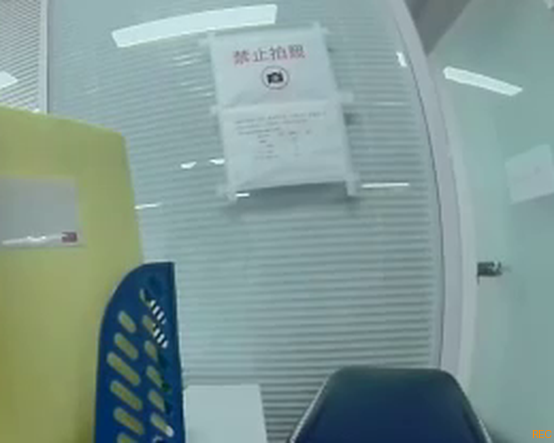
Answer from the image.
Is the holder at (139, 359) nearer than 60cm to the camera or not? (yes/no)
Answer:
Yes
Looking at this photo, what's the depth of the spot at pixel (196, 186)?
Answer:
86.7cm
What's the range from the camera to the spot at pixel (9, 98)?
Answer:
85.2cm
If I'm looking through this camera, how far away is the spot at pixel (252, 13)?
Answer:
96.7cm
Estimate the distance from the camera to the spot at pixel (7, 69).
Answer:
87.2cm
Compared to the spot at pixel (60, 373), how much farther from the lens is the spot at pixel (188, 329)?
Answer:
62.1cm
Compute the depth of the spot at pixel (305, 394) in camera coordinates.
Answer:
81.3cm
